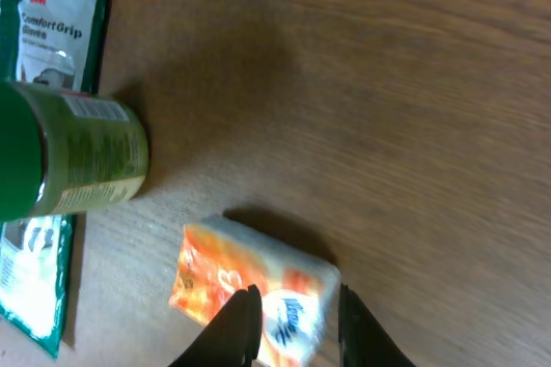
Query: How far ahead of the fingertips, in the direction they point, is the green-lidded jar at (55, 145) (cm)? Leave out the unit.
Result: 6.9
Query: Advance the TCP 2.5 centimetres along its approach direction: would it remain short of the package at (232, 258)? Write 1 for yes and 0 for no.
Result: 1
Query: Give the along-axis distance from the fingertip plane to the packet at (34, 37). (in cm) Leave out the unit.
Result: 16.3
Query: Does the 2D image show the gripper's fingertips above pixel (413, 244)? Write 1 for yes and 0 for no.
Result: 0
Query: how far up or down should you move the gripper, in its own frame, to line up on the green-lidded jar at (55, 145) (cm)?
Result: 2.6 up
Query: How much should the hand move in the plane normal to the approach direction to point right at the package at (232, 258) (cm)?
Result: 2.6 to the left, 2.1 down
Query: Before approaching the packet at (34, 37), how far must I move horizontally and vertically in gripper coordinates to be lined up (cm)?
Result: 16.7 to the left, 6.9 up
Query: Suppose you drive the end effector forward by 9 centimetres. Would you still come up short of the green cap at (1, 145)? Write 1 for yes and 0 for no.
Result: 0
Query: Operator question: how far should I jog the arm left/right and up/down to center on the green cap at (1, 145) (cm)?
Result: 11.4 to the left, 3.1 up
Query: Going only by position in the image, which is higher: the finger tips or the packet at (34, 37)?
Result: the packet at (34, 37)
